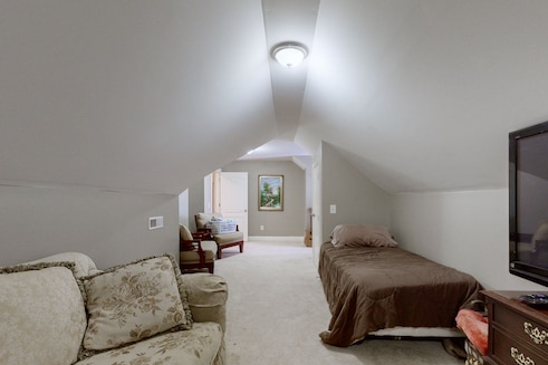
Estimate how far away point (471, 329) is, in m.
1.776
